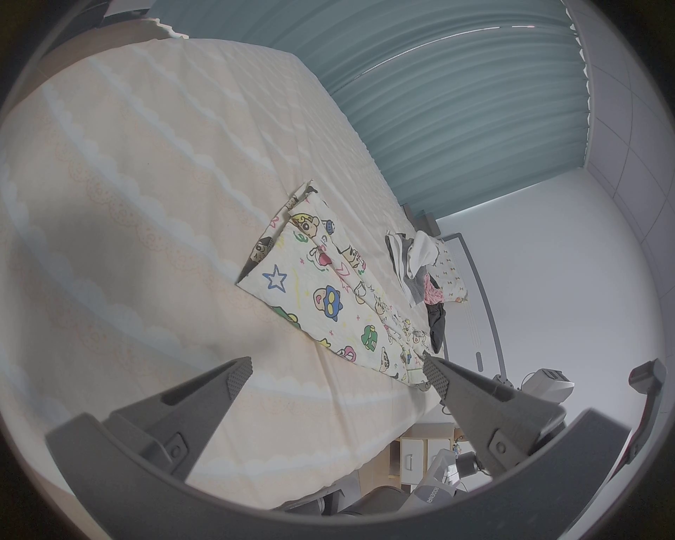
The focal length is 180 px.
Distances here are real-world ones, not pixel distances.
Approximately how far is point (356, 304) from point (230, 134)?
0.985 feet

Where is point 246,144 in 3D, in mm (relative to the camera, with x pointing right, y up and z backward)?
(-121, 168, -197)

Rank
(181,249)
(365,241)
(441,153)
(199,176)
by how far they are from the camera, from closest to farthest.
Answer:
(181,249) → (199,176) → (365,241) → (441,153)

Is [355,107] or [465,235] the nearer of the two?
[355,107]

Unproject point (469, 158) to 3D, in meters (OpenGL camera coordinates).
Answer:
(1.196, 1.013, -1.258)

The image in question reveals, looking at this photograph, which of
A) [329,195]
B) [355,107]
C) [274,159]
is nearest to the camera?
[274,159]

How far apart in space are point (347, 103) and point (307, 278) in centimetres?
143.8

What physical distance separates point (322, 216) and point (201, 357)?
0.642 ft

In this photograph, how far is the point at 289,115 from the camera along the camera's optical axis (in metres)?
0.323

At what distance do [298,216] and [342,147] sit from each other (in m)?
0.538

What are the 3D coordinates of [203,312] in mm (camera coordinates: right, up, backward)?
(-100, -32, -115)

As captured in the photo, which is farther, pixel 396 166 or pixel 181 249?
pixel 396 166

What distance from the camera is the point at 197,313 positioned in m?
0.111

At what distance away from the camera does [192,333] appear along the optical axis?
103mm

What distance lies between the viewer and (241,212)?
0.171 metres

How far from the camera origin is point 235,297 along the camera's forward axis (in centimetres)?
14.2

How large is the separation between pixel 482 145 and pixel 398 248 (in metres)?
1.549

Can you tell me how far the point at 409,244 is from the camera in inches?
25.35

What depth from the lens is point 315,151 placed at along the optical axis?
369 millimetres

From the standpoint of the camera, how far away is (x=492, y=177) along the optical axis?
137.4cm

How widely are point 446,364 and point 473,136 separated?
6.175 feet

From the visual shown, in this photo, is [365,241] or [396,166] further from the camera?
[396,166]

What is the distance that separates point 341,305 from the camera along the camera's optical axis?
248mm
